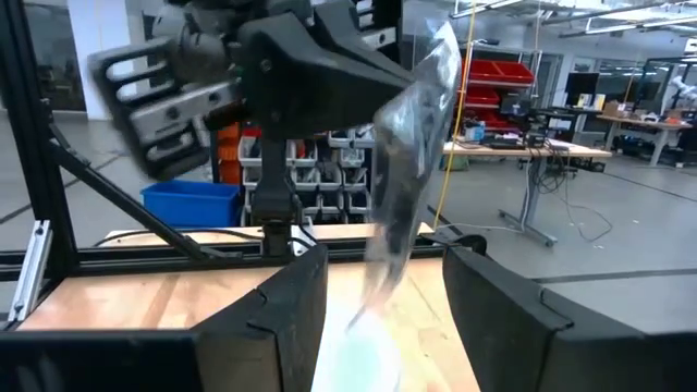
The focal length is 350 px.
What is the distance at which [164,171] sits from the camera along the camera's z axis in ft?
0.53

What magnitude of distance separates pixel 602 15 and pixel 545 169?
11.724 ft

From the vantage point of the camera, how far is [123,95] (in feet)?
0.45

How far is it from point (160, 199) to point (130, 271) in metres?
1.69

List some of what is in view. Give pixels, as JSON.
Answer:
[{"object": "wrapped disc", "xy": [419, 120]}]

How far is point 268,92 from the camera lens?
163 mm

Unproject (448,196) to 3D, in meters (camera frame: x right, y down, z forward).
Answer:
(1.073, -0.015, 3.857)

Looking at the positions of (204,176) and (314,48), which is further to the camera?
(204,176)

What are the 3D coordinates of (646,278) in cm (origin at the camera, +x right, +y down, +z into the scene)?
(204.2, 55.4, 240.0)

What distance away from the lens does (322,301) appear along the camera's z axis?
94mm

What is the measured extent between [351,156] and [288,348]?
2241 mm

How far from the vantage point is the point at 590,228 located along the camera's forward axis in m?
3.17

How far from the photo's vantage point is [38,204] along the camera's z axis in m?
0.55

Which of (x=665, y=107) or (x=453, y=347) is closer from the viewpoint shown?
(x=453, y=347)

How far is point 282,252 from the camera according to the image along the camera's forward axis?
2.257 feet

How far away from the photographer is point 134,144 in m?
0.14

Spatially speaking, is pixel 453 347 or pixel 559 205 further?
pixel 559 205

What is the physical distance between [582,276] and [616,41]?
4364 mm
